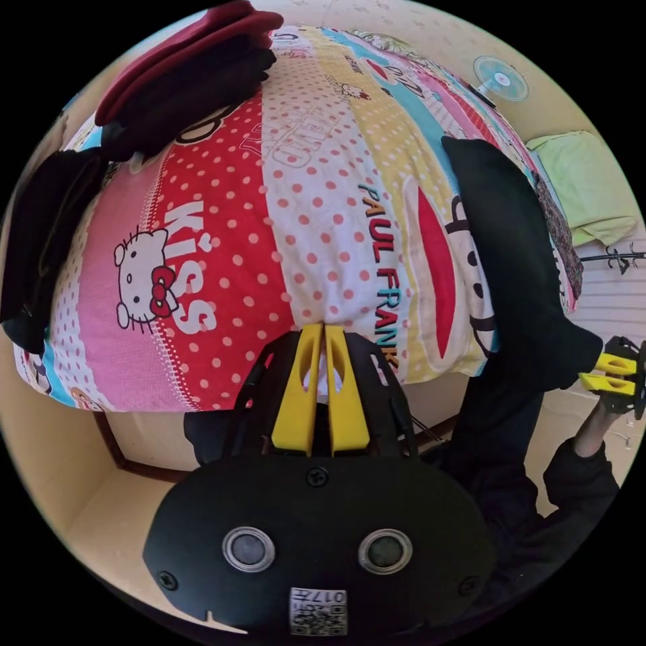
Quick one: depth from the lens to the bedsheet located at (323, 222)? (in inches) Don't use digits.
Five inches
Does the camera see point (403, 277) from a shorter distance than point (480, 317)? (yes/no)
Yes
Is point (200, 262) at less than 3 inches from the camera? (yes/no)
No
